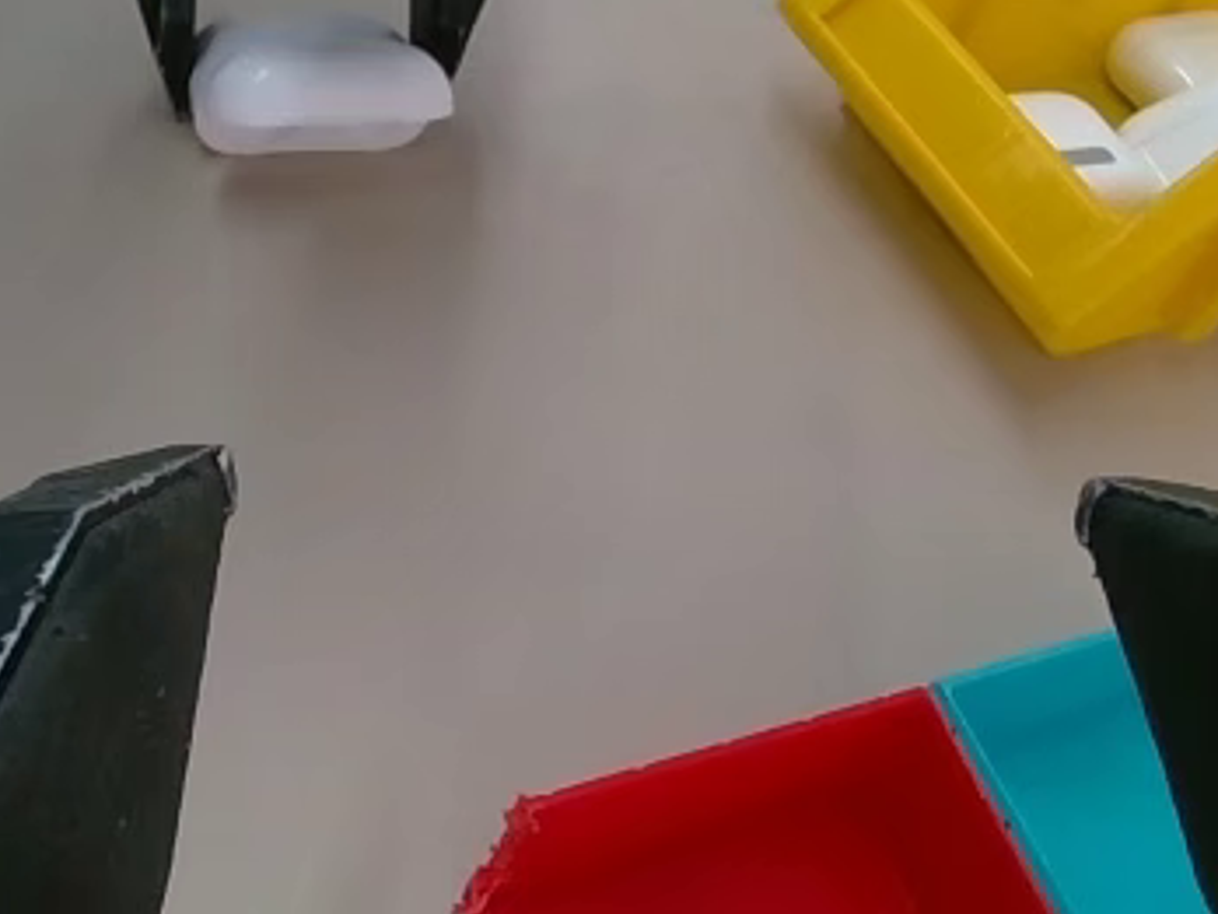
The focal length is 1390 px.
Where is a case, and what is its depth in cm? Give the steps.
Location: (323, 92)
Edges: (190, 89), (448, 80)
Size in the image = sqrt((448 - 190)^2 + (89 - 80)^2) = 258 px
Physical size: about 5.8 cm
Distance from the camera = focal length * physical size / size in the image = 1390 * 5.8 / 258 = 31.2 cm
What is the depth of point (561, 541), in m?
0.269
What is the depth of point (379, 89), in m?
0.310
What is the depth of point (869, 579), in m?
0.280
